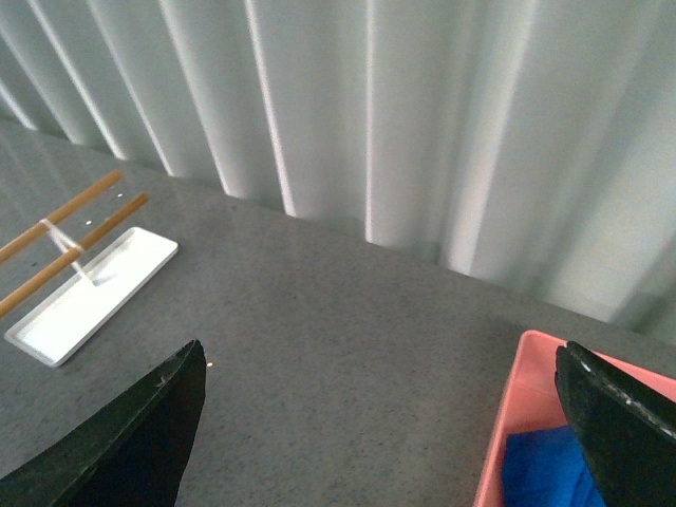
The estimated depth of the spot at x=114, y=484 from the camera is 6.6cm.
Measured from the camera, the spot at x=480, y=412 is 47.7cm away.
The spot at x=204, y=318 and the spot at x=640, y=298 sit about 57.9cm from each other.
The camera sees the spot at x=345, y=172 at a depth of 63.5cm.
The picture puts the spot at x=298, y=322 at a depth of 58.0cm.
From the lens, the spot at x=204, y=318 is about 59.9cm away.
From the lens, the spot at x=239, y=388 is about 52.3cm away.
